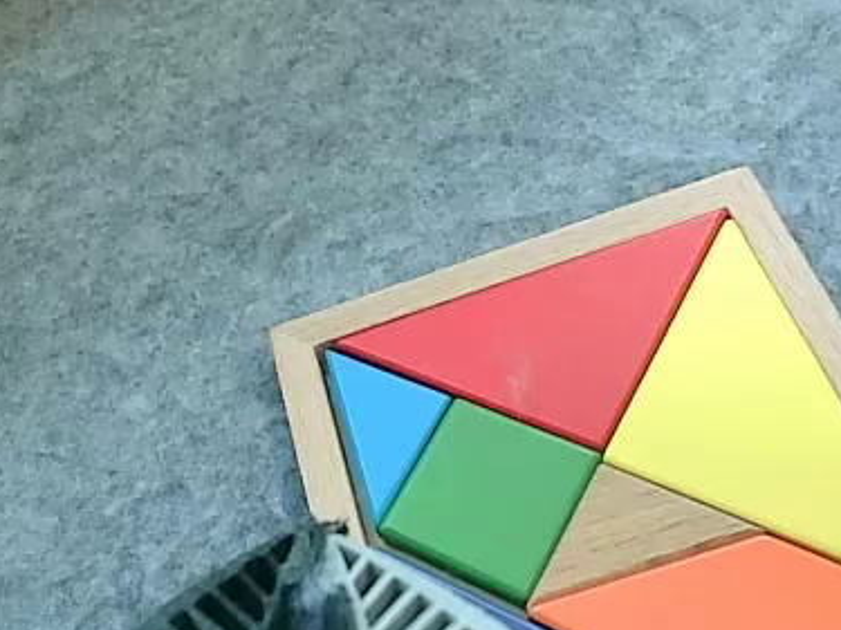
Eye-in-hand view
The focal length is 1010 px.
In the camera image, which way does the gripper travel when it goes straight from the light blue triangle at [386, 431] over to the large red triangle at [550, 332]: right or left? right
Which way would you flick the orange parallelogram, right or left from the camera's view, to shrink its gap to the green square? left
With pixel rows counted downward from the top edge, which has the smaller row number, the green square or the orange parallelogram? the green square
If the orange parallelogram were pushed sideways toward the image's nearest edge, would it go right or left? right
Would a gripper starting at the right edge of the image have more or less risk of hitting the large red triangle at [550, 332] than one at the left edge? more
